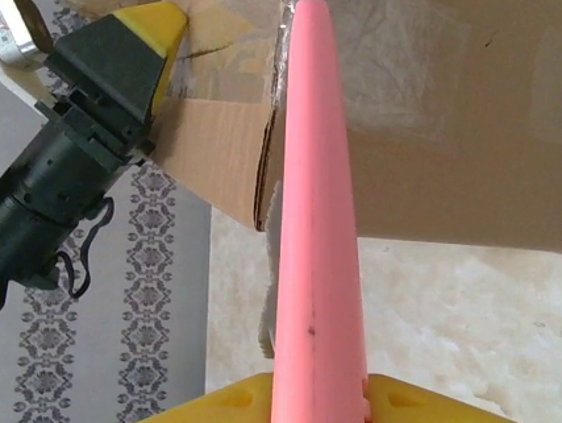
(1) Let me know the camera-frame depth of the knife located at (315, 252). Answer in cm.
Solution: Approx. 7.9 cm.
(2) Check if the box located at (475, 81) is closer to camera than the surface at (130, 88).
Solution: Yes.
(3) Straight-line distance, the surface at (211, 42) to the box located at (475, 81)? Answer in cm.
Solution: Approx. 12.0 cm.
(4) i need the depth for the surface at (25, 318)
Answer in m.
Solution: Approx. 0.741 m.
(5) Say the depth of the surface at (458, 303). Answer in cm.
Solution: Approx. 30.8 cm.
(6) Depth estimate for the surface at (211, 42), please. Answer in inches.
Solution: Approx. 9.5 in.
